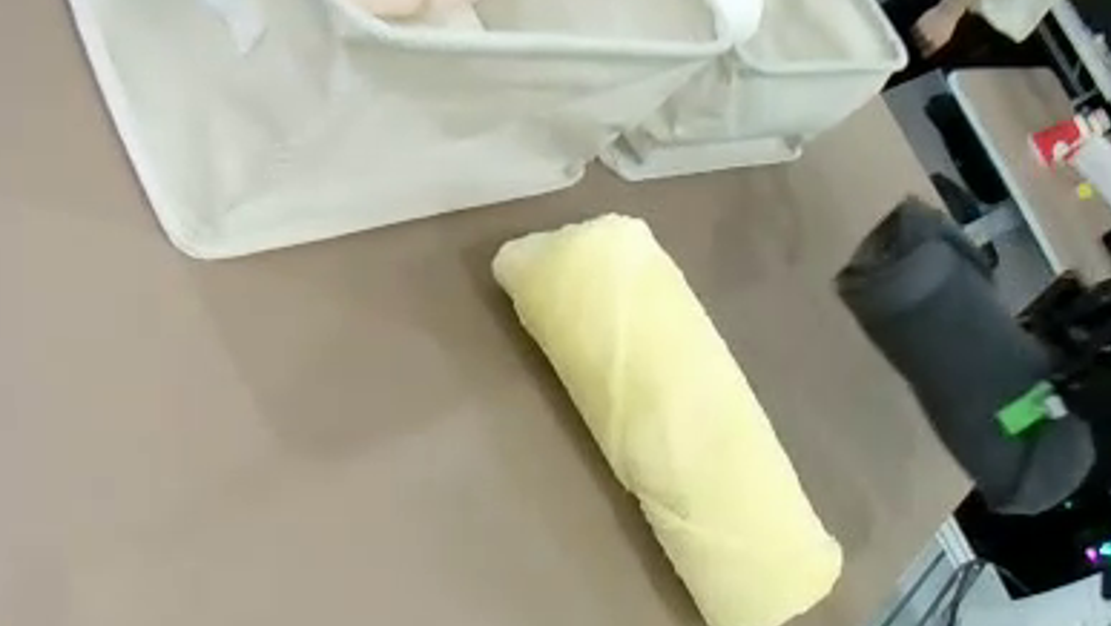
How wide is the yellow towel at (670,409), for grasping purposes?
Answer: Around 8 centimetres across.
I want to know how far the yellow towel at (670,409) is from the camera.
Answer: 48 centimetres from the camera.
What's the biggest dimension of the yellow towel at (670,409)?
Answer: I'd put the yellow towel at (670,409) at 21 centimetres.
